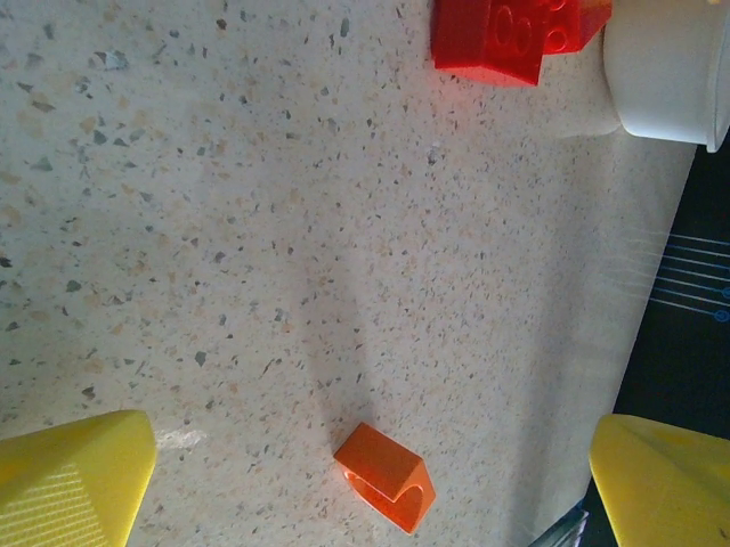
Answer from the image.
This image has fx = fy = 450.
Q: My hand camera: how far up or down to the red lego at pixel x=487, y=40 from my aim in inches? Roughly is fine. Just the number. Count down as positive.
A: -3
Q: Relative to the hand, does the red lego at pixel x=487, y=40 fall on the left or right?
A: right
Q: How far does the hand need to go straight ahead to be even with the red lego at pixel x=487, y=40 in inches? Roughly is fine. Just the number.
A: 4
